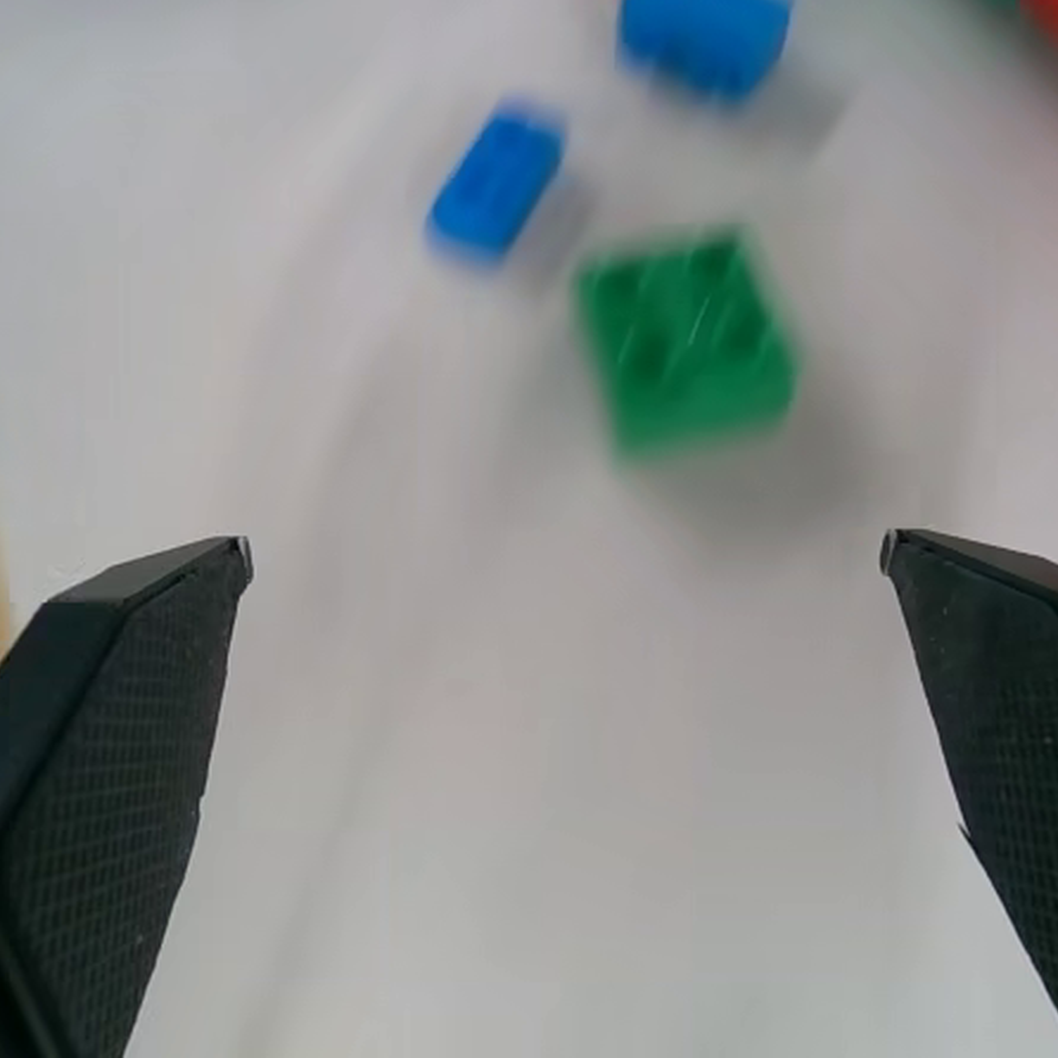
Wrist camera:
> Is the breadth of the green block at (691, 347) smaller than 0.07 meters?
Yep.
